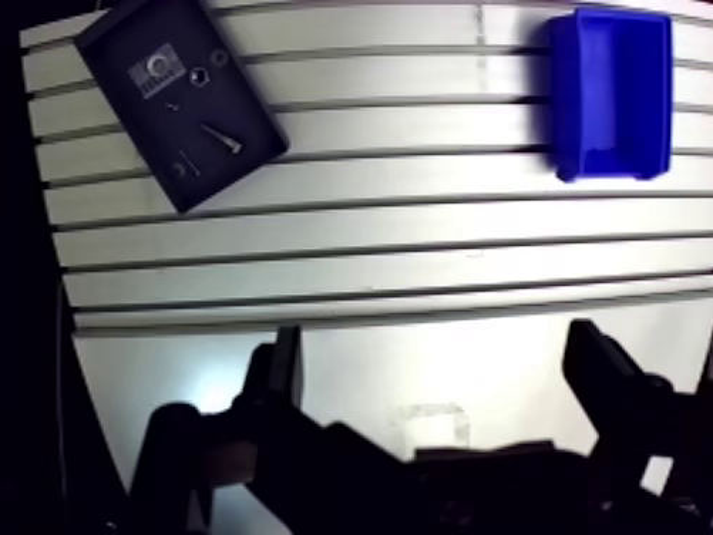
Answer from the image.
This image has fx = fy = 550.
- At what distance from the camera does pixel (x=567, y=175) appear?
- The depth is 19.4 inches.
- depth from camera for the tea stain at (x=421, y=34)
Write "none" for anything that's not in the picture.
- none
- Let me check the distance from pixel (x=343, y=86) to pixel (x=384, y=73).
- ~1.6 inches
